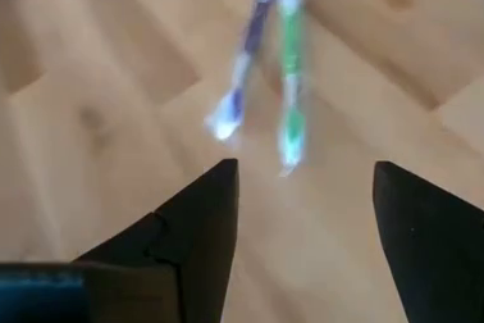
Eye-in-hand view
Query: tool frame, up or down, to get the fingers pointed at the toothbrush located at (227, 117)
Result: down
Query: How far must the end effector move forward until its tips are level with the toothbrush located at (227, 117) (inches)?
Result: 5.4
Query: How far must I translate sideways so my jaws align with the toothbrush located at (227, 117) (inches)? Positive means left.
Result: +1.4
